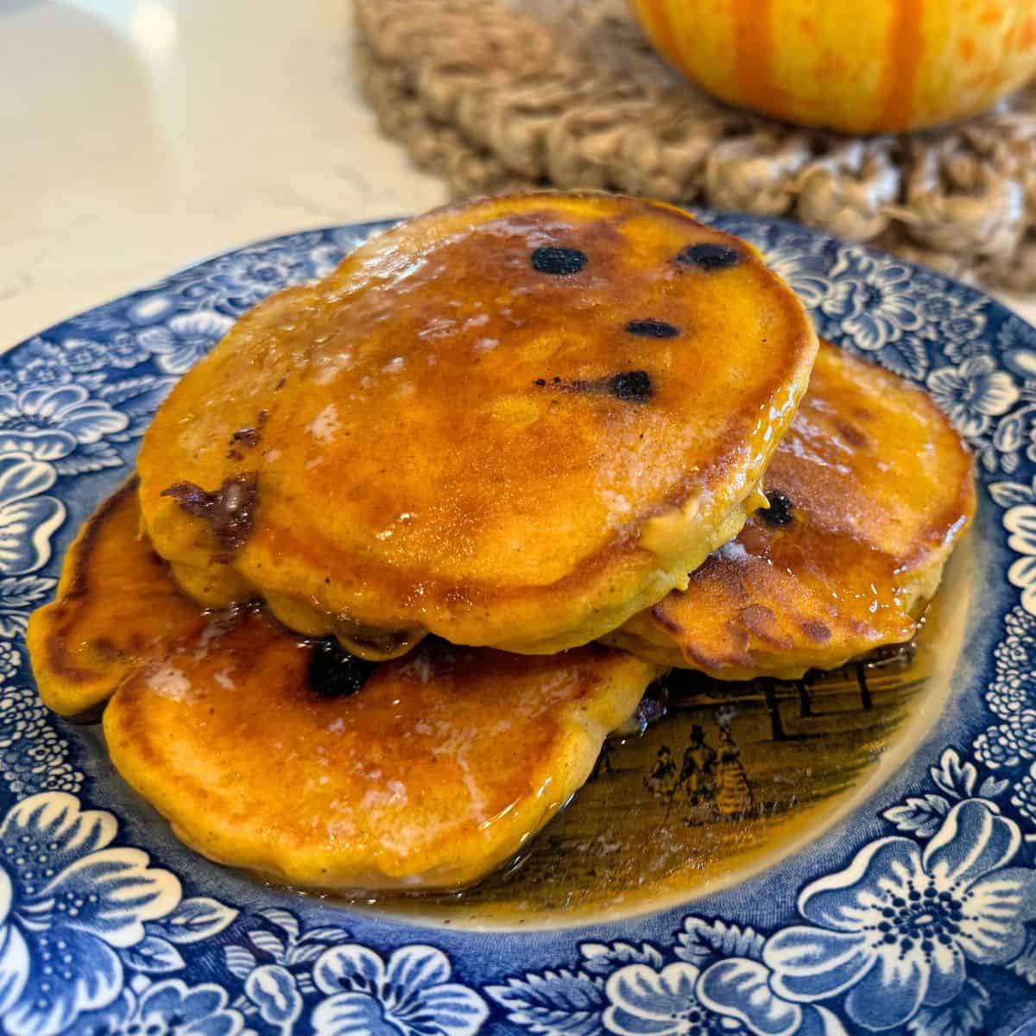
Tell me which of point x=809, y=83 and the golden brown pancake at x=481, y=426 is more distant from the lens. point x=809, y=83
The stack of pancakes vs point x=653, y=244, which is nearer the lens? the stack of pancakes
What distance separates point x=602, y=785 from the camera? roughly 309 millimetres
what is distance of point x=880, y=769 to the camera roughly 304 millimetres
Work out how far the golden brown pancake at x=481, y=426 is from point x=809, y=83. roughly 191 millimetres
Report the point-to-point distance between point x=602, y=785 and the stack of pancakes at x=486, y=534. roughly 55 millimetres
